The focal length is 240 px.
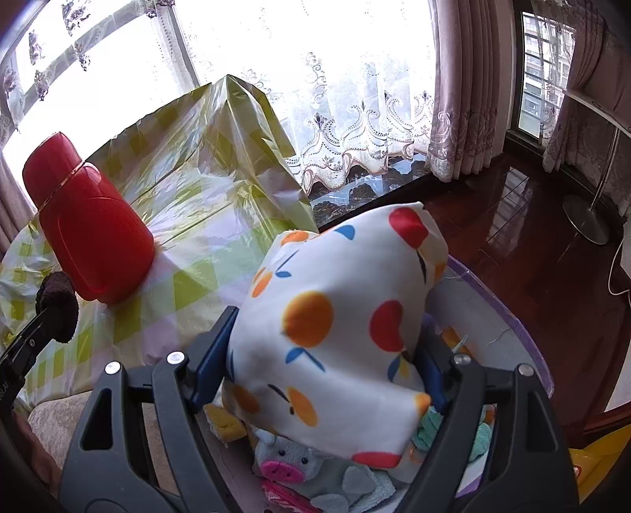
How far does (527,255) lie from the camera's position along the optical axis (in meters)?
0.779

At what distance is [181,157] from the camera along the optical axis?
1.490ft

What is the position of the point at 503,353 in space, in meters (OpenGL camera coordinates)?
(0.193, -0.113, -0.180)

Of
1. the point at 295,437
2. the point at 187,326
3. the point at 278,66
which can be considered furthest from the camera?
the point at 278,66

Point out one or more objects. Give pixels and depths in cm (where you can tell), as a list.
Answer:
- purple-rimmed box [510, 319]: 16.8 cm
- grey plush pig [300, 466]

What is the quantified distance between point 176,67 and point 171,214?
518mm

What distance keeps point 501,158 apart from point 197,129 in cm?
177.5

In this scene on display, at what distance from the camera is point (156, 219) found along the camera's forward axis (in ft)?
1.145

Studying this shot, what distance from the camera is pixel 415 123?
3.285 ft

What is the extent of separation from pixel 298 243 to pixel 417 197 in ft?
3.862

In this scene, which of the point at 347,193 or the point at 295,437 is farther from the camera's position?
the point at 347,193

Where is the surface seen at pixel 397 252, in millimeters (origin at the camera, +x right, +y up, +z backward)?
(27, -2, -80)

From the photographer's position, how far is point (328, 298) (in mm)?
70

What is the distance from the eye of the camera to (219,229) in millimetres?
282

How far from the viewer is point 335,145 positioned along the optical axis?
90.7cm

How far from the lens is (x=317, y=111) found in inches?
30.39

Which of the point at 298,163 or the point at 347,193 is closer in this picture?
the point at 298,163

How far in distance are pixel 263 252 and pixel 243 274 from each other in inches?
1.20
